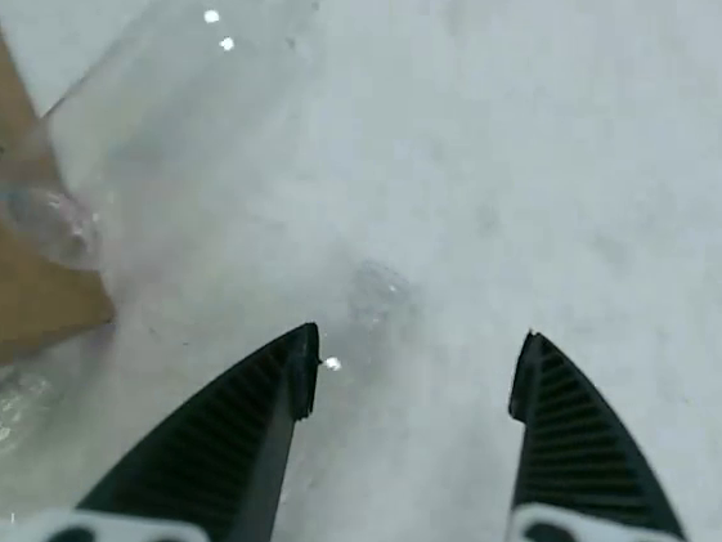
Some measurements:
Q: Measure the straight-line distance from the spot at (659,45) to the spot at (61,189).
a. 19.3 cm
b. 12.1 cm
A: a
Q: Distance to the spot at (12,364) exceeds distance to the spot at (591,120) by how much?
a. 2.2 cm
b. 4.7 cm
c. 3.2 cm
d. 1.5 cm
A: b
Q: Answer this for the image: the spot at (189,274) closer to the camera than the spot at (659,45)?
a. No
b. Yes
A: a
Q: Depth reading at the spot at (112,368)?
a. 32.2 cm
b. 20.2 cm
A: b
